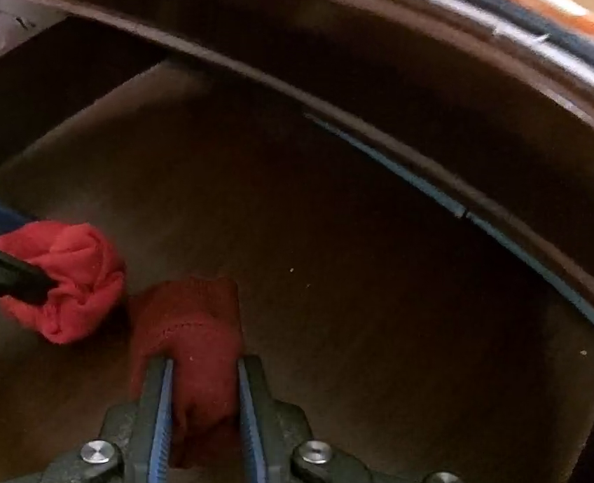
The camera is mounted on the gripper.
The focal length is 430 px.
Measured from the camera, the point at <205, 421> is 0.101 m away.
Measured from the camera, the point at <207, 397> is 0.103 m away.
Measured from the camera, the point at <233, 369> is 0.112 m away.
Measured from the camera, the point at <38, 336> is 0.170 m away.
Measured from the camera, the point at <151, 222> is 0.219 m away.
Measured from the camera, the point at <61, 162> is 0.241 m away.
